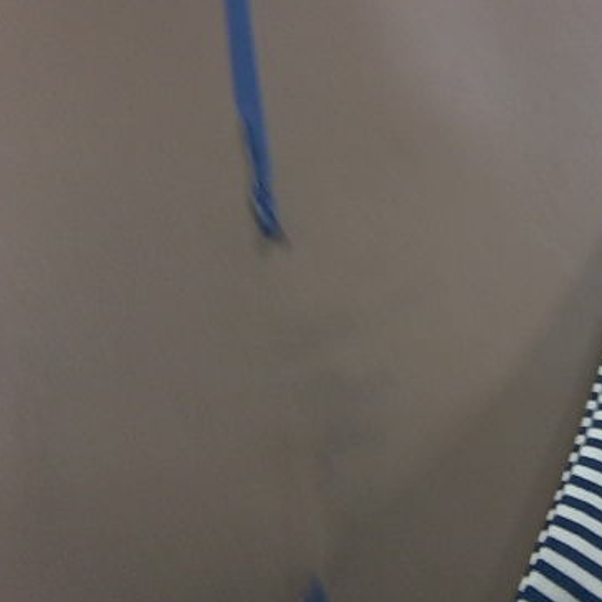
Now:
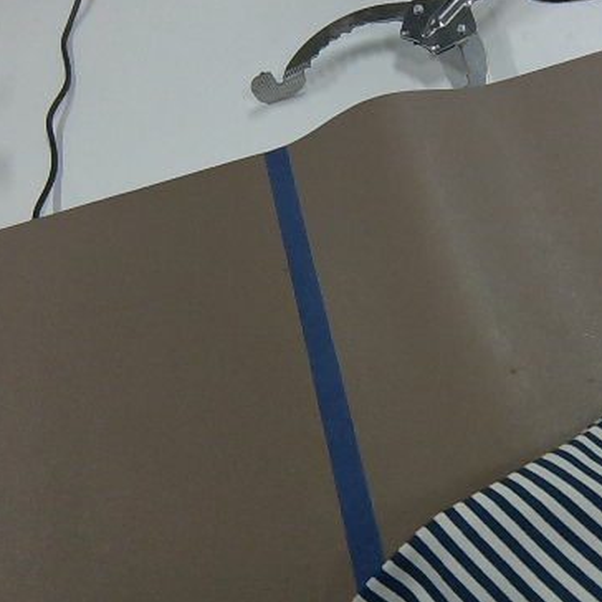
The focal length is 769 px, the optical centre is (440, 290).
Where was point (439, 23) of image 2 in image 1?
out of view
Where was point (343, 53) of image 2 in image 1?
out of view
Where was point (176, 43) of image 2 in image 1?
out of view
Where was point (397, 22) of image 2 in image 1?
out of view
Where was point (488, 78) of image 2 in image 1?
out of view
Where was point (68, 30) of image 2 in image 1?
out of view
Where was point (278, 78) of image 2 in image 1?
out of view
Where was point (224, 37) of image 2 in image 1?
out of view
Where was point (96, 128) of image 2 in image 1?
out of view
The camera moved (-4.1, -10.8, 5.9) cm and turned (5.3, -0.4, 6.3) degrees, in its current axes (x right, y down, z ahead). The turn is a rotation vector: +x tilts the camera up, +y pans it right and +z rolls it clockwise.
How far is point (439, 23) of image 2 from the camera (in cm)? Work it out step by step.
In image 1: out of view, so can't triangulate
Depth ≈ 47.9 cm
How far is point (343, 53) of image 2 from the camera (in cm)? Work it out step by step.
In image 1: out of view, so can't triangulate
Depth ≈ 51.1 cm
